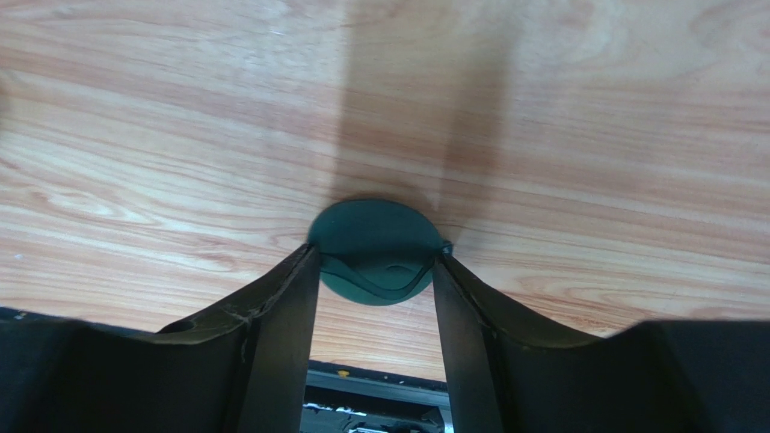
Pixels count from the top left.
For a two-finger grasp, how wide is the dark green disc? Don't use digits. -> Fifty-one millimetres
